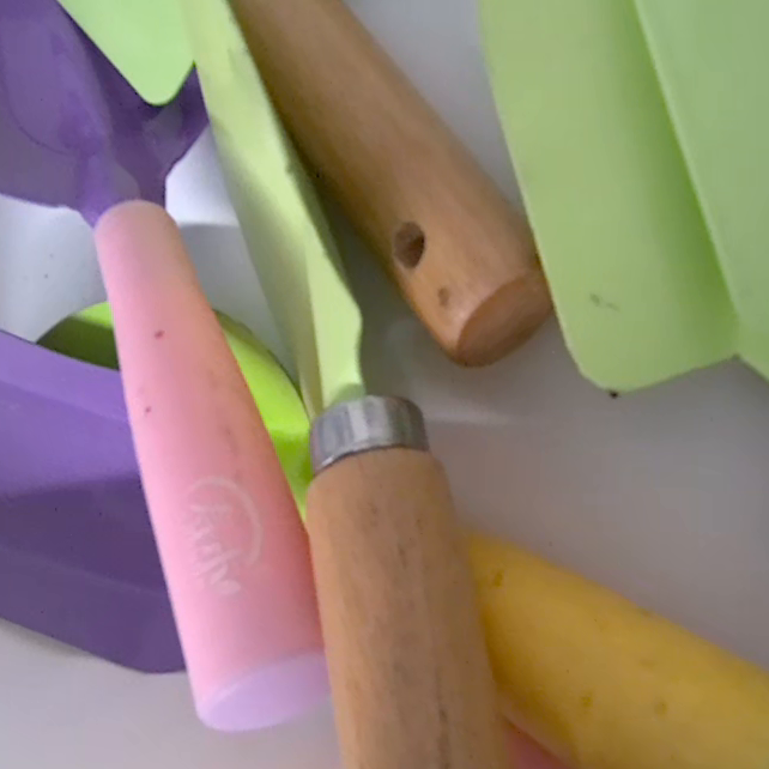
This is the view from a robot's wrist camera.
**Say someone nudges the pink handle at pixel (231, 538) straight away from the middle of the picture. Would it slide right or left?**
left

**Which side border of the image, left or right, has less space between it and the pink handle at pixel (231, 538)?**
left

